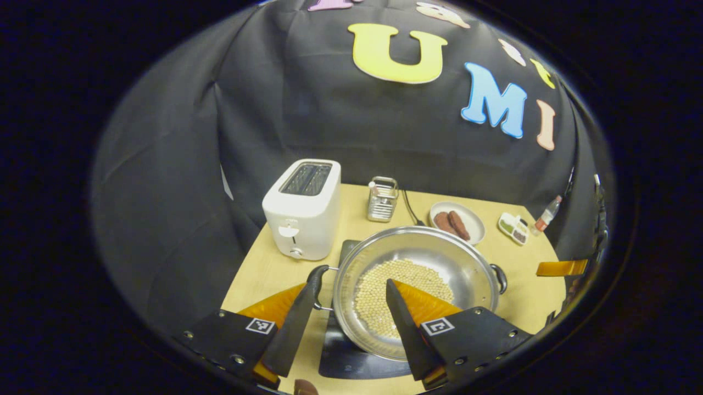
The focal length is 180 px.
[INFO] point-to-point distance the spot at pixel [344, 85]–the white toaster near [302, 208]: 474 mm.
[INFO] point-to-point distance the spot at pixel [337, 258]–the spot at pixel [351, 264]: 160 mm.
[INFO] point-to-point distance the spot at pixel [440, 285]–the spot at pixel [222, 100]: 972 mm.
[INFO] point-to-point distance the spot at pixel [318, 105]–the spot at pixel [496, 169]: 814 mm.
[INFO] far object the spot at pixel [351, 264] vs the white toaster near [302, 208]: The white toaster near [302, 208].
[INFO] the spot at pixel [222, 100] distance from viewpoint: 444 mm.
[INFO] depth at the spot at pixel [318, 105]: 507 mm.
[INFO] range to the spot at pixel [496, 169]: 596 mm.
